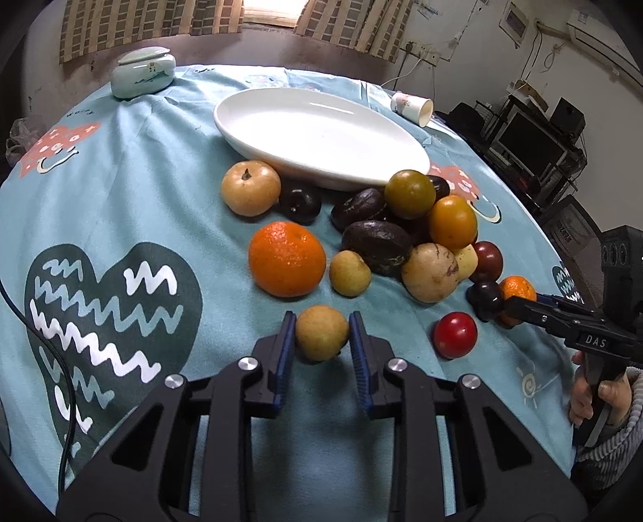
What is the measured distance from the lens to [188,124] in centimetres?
23.3

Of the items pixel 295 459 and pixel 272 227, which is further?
pixel 272 227

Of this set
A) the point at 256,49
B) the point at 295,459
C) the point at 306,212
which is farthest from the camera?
the point at 256,49

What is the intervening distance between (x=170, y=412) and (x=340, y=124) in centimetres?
36.4

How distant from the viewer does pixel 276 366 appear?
0.079m

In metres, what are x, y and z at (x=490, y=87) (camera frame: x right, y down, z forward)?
(1.031, -1.018, 0.975)

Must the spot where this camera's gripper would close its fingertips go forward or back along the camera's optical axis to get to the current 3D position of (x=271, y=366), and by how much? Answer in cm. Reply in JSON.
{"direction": "back", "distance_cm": 5.2}

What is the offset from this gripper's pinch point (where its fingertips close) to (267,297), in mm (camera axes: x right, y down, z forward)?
(-31, -10, 9)

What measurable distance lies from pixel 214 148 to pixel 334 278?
0.180 metres

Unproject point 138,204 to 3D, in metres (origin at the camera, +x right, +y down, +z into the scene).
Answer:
(-0.140, -0.038, 0.150)

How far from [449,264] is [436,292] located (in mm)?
20

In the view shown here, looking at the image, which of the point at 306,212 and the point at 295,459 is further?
the point at 306,212

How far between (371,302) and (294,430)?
0.305ft

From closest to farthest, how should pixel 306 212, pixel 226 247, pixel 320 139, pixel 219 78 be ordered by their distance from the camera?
pixel 226 247, pixel 306 212, pixel 320 139, pixel 219 78

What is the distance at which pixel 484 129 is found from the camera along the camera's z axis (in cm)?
110.3

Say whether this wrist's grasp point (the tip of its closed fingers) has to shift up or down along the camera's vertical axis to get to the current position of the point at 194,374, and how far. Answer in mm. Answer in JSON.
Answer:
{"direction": "down", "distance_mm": 24}

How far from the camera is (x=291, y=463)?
0.277 ft

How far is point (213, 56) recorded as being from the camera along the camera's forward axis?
2.323ft

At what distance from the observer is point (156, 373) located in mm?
92

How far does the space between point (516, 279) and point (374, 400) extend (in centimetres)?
19.4

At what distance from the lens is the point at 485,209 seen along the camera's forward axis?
0.983 ft

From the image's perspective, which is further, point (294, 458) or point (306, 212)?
point (306, 212)

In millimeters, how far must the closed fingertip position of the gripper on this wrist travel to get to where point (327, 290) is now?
27

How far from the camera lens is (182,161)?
192 mm

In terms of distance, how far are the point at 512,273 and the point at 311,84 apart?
50.4 centimetres

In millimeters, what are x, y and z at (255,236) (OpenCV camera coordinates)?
(-36, -10, 131)

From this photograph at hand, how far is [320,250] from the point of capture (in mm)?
140
